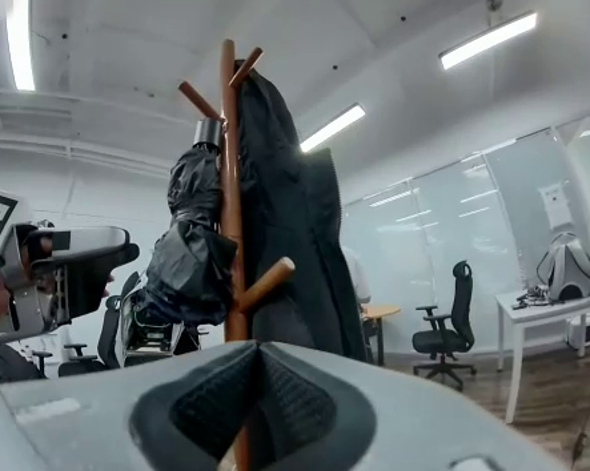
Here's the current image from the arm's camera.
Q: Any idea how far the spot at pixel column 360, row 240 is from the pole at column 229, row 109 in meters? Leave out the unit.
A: 3.36
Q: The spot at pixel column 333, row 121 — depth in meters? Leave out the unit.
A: 2.33
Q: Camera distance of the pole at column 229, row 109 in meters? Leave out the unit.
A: 0.31
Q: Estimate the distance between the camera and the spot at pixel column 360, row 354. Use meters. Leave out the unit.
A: 0.24
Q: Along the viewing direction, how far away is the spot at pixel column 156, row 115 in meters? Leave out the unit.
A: 1.81
